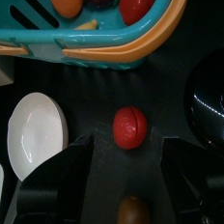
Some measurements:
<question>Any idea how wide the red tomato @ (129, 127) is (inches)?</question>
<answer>roughly 1.7 inches</answer>
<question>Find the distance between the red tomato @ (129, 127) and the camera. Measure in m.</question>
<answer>I'd estimate 0.192 meters.</answer>
